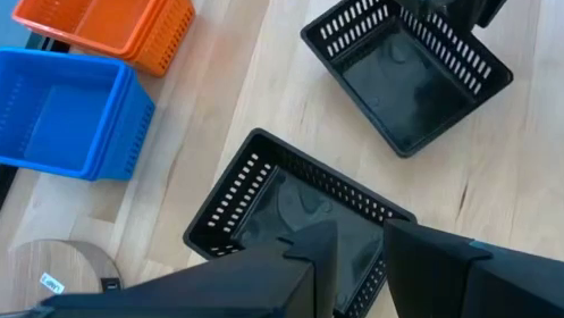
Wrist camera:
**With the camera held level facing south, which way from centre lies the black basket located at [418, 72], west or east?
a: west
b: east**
a

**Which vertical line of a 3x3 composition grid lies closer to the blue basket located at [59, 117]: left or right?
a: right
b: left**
b

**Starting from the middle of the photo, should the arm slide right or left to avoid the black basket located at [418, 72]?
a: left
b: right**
a

